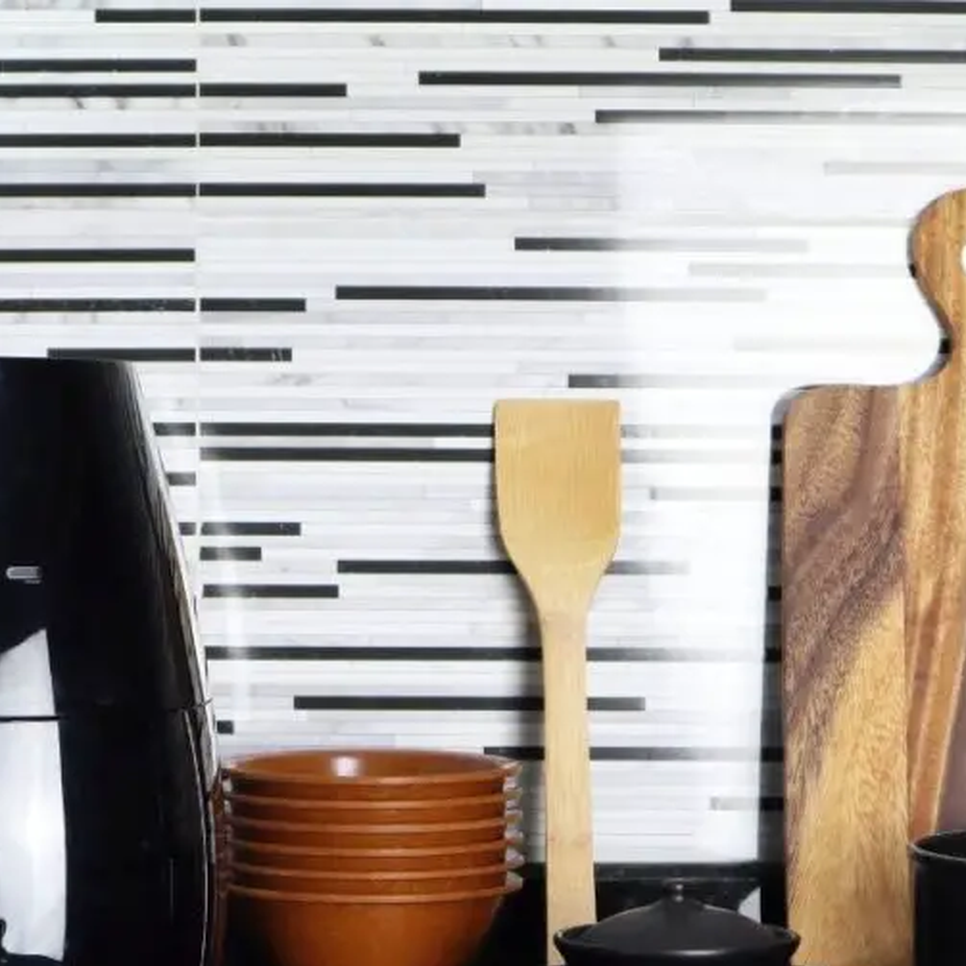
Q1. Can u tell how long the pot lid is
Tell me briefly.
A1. 10 cm, roughly.

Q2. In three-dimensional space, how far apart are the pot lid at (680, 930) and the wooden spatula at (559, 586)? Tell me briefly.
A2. 25 cm

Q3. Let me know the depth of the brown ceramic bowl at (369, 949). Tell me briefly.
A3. Roughly 154 cm.

